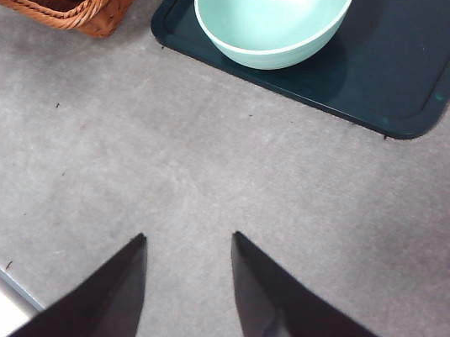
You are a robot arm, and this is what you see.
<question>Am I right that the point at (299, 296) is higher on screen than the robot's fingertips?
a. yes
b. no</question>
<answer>b.</answer>
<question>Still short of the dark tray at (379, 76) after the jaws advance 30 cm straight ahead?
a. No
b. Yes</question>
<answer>a.</answer>
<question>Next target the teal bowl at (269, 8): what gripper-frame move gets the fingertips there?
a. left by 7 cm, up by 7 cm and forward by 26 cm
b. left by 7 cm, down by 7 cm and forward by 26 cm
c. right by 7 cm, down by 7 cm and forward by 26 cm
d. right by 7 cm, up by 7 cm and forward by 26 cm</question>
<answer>d.</answer>
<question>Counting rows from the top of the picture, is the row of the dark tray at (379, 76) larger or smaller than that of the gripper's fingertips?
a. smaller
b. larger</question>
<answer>a.</answer>
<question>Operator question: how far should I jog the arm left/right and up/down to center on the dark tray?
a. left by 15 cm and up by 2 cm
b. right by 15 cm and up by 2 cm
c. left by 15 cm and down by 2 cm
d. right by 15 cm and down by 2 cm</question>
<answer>b.</answer>
